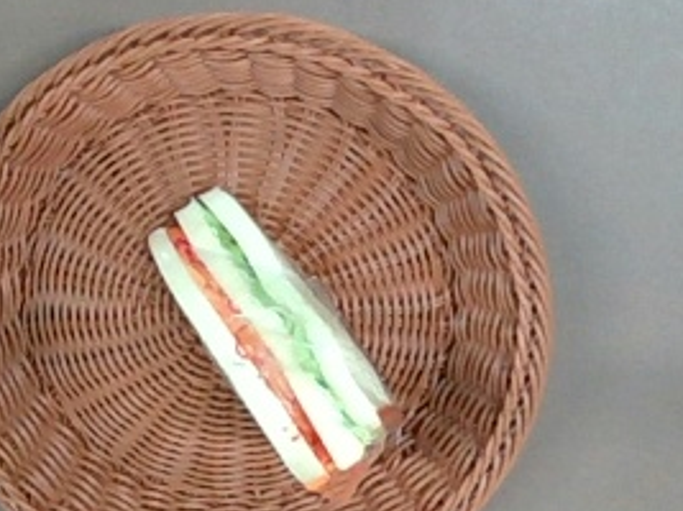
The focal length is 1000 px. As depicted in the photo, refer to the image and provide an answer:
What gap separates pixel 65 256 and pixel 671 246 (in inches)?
11.83

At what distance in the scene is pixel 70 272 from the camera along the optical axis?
0.49m

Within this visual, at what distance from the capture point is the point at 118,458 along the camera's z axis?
0.52 meters

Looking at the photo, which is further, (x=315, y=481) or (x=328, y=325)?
(x=328, y=325)

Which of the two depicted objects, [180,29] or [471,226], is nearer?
[180,29]

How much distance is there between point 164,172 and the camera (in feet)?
1.57

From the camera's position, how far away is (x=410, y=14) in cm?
48.4

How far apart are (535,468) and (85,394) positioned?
240 millimetres

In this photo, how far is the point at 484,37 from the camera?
48.9 centimetres

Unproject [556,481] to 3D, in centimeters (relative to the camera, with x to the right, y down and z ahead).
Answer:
(11.1, 12.0, 54.6)

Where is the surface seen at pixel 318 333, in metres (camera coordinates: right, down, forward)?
(-0.011, 0.033, 0.422)

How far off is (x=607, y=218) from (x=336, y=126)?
0.14 meters

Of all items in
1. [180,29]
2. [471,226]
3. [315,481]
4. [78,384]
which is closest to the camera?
[315,481]

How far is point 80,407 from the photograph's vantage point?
0.51 meters

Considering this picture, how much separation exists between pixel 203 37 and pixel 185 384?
0.18 metres

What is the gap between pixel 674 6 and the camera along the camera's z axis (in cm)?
49.1

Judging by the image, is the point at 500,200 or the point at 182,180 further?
the point at 182,180

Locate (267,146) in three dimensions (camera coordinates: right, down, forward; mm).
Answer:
(-37, -52, 480)

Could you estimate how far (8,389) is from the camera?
1.597 ft

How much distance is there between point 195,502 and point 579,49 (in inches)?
11.75

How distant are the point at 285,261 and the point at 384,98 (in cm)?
8.4

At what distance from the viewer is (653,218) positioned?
51.5 centimetres

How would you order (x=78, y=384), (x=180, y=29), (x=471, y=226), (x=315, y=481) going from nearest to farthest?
(x=315, y=481) → (x=180, y=29) → (x=471, y=226) → (x=78, y=384)
